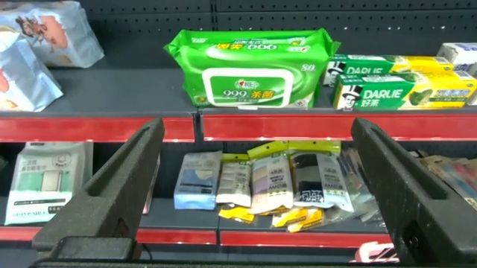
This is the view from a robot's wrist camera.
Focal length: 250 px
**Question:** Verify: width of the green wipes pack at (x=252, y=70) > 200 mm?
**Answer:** nope

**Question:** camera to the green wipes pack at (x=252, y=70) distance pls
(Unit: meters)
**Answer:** approx. 0.30 m

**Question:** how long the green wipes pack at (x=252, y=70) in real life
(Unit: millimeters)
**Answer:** approx. 174 mm

